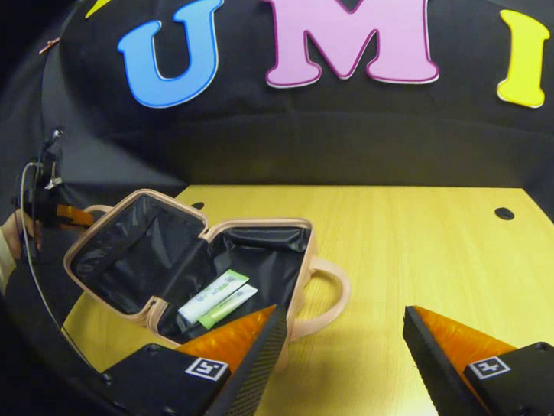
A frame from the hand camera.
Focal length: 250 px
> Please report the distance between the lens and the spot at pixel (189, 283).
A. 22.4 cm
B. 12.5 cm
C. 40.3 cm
C.
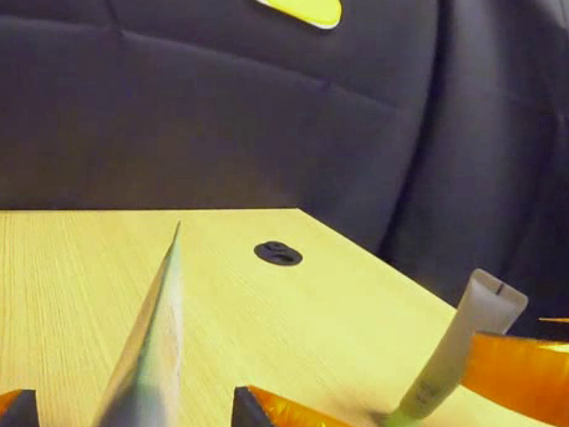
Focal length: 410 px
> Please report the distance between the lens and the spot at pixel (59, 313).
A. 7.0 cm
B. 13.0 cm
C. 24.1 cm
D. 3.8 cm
C.
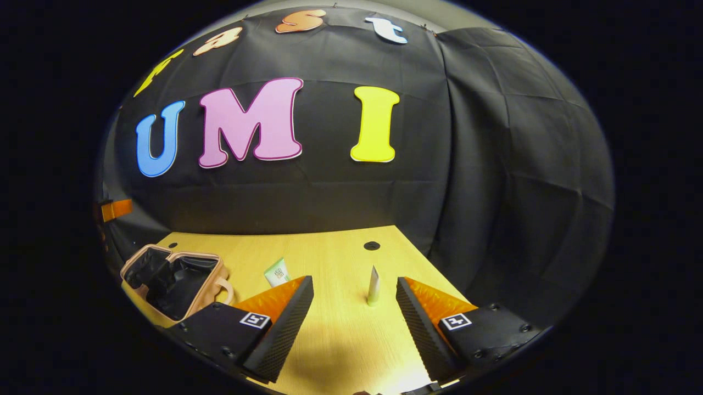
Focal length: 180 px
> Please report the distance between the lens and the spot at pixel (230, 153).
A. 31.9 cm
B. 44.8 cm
B.
